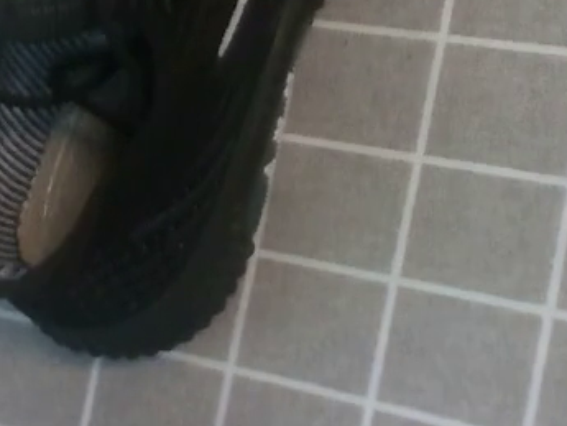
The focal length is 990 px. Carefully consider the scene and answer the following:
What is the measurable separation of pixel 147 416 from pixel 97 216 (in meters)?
0.080

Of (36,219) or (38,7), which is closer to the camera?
(38,7)

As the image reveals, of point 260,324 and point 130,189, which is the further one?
point 260,324

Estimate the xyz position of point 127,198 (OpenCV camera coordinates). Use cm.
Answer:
(-4.5, -0.4, 28.9)

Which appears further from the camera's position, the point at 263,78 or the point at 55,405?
the point at 55,405

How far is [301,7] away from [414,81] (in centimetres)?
4.4

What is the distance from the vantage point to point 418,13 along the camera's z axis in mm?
317

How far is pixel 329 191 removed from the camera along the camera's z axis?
0.320 meters

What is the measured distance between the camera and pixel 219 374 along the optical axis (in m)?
0.325

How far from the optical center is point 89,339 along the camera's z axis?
1.034ft

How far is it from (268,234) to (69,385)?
0.088m

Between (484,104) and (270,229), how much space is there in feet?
0.262

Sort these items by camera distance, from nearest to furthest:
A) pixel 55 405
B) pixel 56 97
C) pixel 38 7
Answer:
pixel 38 7
pixel 56 97
pixel 55 405

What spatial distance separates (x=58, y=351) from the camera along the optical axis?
1.134 ft

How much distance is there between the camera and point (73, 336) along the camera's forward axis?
31.5 cm

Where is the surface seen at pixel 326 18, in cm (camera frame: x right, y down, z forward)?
(1.4, -6.4, 32.7)

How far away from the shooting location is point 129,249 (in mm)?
292

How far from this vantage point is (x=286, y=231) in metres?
0.323

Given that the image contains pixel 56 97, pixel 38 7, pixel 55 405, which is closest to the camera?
pixel 38 7

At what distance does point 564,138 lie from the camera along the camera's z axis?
0.297 m

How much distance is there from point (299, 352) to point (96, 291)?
6.8cm

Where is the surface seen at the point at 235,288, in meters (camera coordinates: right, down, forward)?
(-0.016, 0.025, 0.325)

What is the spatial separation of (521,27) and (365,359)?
0.114 meters
